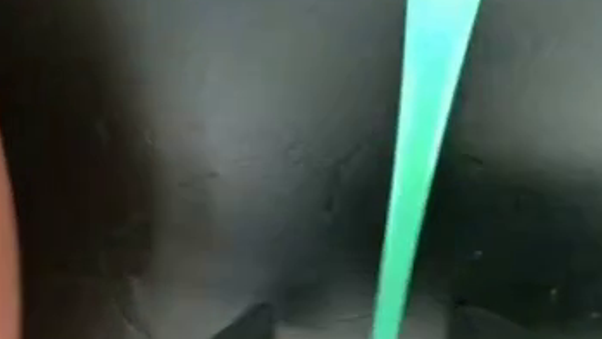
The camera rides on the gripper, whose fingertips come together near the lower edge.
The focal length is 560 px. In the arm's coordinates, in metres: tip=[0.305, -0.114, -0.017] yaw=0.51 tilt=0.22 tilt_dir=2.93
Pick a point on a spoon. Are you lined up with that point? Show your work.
Spoon: at (407, 248)
Where the gripper would land: (372, 333)
Gap right in the image: about 0.006 m
Gap up in the image: about 0.021 m
Image right, in the arm's axes = (cos(yaw), sin(yaw)) = (cos(0.51), sin(0.51)) = (0.873, 0.488)
Image up, in the arm's axes = (-sin(yaw), cos(yaw)) = (-0.488, 0.873)
Move = gap right * image right + gap up * image up = 0.006 * (0.873, 0.488) + 0.021 * (-0.488, 0.873) = (-0.005, 0.021) m
Goal = tip + move = (0.305, -0.114) + (-0.005, 0.021) = (0.300, -0.093) m
Length of the move = sqrt((-0.005)^2 + 0.021^2) = 0.022 m
Lined up (within 0.02 m)? 0.022 >= 0.02, so no
